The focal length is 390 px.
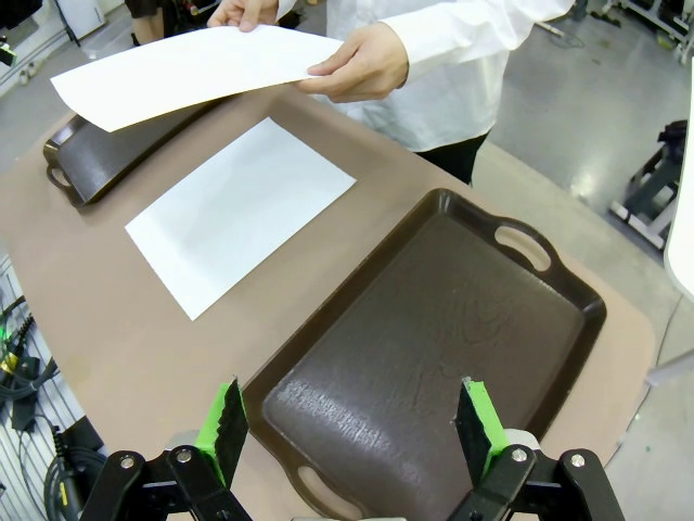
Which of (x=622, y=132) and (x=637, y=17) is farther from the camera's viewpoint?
(x=637, y=17)

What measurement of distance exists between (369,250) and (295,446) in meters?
0.256

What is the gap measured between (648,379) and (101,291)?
4.023 feet

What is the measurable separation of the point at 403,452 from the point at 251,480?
0.170 m

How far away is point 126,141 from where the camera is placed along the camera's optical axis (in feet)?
2.028

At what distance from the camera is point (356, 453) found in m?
0.386

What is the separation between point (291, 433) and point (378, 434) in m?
0.095

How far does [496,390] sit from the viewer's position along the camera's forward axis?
0.410 m

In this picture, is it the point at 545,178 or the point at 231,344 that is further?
the point at 545,178

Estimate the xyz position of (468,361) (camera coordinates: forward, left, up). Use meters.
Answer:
(0.426, -0.137, -0.104)

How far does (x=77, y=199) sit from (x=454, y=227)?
612 millimetres

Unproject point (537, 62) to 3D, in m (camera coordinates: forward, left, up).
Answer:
(2.173, -1.271, 1.408)

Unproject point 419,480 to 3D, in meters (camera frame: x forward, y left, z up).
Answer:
(0.370, -0.074, -0.220)

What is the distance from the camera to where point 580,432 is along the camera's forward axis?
387mm

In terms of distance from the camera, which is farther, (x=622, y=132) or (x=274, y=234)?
(x=622, y=132)

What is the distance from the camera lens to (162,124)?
63.1 cm

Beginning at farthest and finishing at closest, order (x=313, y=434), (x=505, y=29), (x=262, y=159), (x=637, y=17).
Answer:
(x=637, y=17) → (x=262, y=159) → (x=505, y=29) → (x=313, y=434)

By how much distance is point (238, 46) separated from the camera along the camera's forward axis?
15.75 inches

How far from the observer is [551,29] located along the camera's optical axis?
7.937 feet

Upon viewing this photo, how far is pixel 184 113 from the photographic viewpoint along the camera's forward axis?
0.642 m

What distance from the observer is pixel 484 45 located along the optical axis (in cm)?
42.4

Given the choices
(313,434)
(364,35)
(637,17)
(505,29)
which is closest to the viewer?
(364,35)

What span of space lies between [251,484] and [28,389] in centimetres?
51.7
